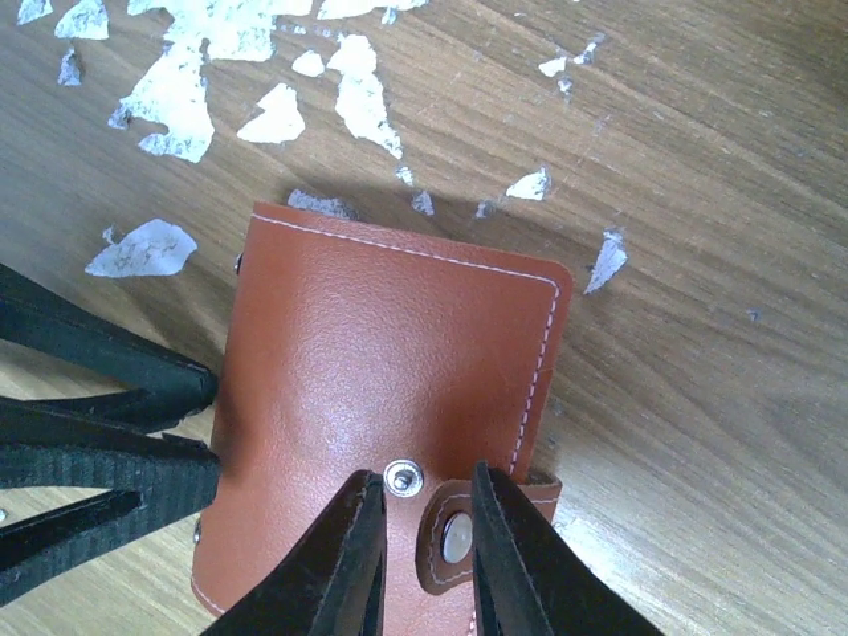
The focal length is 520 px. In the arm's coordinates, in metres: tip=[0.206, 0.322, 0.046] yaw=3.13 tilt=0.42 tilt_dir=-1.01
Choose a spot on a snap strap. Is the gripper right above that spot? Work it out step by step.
Snap strap: at (455, 537)
Spot straight below the gripper: (436, 484)
Error right in the image: about 0.004 m
Error up in the image: about -0.010 m
Image right, in the arm's axes = (cos(yaw), sin(yaw)) = (cos(3.13), sin(3.13)) = (-1.000, 0.012)
Image up, in the arm's axes = (-sin(yaw), cos(yaw)) = (-0.012, -1.000)
Move = error right * image right + error up * image up = 0.004 * (-1.000, 0.012) + (-0.010) * (-0.012, -1.000) = (-0.004, 0.010) m
New position = tip + move = (0.206, 0.322) + (-0.004, 0.010) = (0.202, 0.332) m
Distance to move = sqrt((-0.004)^2 + 0.010^2) = 0.011 m
Lined up (within 0.02 m)? 0.011 < 0.02, so yes
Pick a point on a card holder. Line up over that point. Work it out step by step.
Card holder: at (371, 384)
Spot straight below the gripper: (436, 484)
Error right in the image: about -0.015 m
Error up in the image: about 0.018 m
Image right, in the arm's axes = (cos(yaw), sin(yaw)) = (cos(3.13), sin(3.13)) = (-1.000, 0.012)
Image up, in the arm's axes = (-sin(yaw), cos(yaw)) = (-0.012, -1.000)
Move = error right * image right + error up * image up = -0.015 * (-1.000, 0.012) + 0.018 * (-0.012, -1.000) = (0.015, -0.018) m
New position = tip + move = (0.206, 0.322) + (0.015, -0.018) = (0.221, 0.304) m
Distance to move = sqrt(0.015^2 + (-0.018)^2) = 0.023 m
Already lined up (within 0.02 m)? 0.023 >= 0.02, so no
